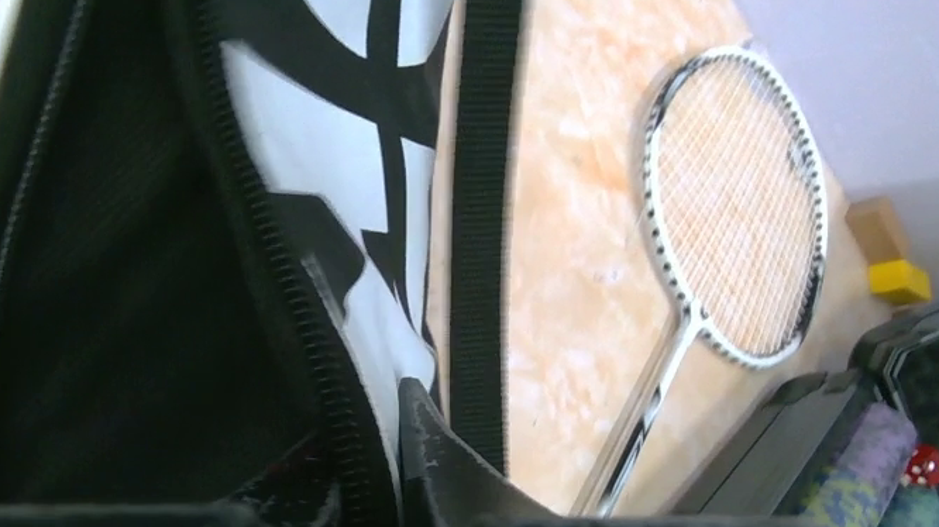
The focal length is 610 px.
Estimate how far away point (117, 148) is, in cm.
14.4
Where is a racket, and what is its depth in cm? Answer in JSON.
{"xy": [735, 207], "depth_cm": 41.3}
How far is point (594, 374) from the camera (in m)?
0.310
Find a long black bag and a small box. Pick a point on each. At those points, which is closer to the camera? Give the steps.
Long black bag: at (161, 252), depth: about 15.3 cm
Small box: at (872, 217), depth: about 49.8 cm
Compare the depths: 15.3 < 49.8
Closer: long black bag
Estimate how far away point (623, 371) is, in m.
0.323
